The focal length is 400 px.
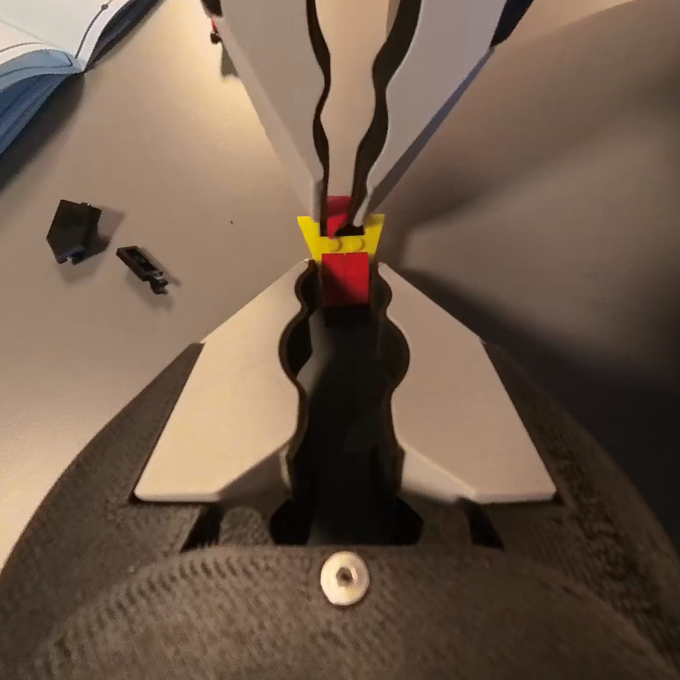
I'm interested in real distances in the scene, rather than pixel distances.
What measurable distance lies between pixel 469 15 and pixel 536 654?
0.363 ft

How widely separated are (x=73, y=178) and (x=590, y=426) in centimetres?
22.1

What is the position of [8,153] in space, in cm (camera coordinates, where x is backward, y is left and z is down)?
(-16.3, 13.8, -7.9)

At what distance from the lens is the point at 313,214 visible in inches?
5.06

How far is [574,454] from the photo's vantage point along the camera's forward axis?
71 millimetres

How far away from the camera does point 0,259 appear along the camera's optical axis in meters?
0.15

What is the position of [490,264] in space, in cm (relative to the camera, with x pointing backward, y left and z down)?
(-15.4, -6.0, -3.1)

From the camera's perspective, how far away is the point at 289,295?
0.367ft

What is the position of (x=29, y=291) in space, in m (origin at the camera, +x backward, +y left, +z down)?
(-0.151, 0.116, -0.019)

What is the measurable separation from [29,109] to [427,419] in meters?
0.20

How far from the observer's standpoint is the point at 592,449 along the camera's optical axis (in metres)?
0.07

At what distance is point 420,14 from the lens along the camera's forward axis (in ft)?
0.26

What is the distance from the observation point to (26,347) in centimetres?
14.7

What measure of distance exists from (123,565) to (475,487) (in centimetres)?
5.3

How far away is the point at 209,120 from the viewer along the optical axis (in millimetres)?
167

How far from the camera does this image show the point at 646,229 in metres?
0.16
